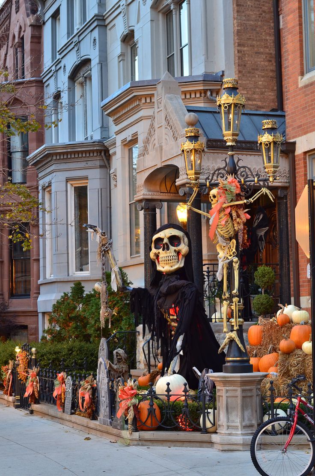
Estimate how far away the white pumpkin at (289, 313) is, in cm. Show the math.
Endpoints: (298, 307), (289, 320)
Actual size ≈ 24.8 cm
Apparent size = √((298 - 289)² + (320 - 307)²) = 16 px
Focal length ≈ 720 px
Distance = focal length × actual size / apparent size = 720 × 24.8 / 16 = 1116.0 cm
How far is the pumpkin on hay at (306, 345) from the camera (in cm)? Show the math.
Endpoints: (310, 334), (311, 355)
Actual size ≈ 29.6 cm
Apparent size = √((311 - 310)² + (355 - 334)²) = 21 px
Distance = focal length × actual size / apparent size = 720 × 29.6 / 21 = 1014.9 cm
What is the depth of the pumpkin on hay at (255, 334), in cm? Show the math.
Endpoints: (255, 324), (255, 346)
Actual size ≈ 35.4 cm
Apparent size = 346 - 324 = 22 px
Distance = focal length × actual size / apparent size = 720 × 35.4 / 22 = 1158.5 cm
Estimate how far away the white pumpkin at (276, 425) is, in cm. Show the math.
Endpoints: (277, 408), (277, 432)
Actual size ≈ 29.5 cm
Apparent size = 432 - 408 = 24 px
Distance = focal length × actual size / apparent size = 720 × 29.5 / 24 = 885.0 cm
